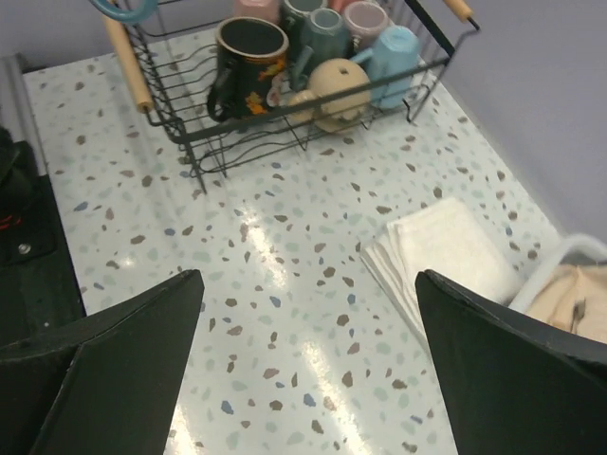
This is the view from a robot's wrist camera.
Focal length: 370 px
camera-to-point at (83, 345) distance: 3.0 inches
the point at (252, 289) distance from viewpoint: 20.6 inches
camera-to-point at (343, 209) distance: 23.2 inches
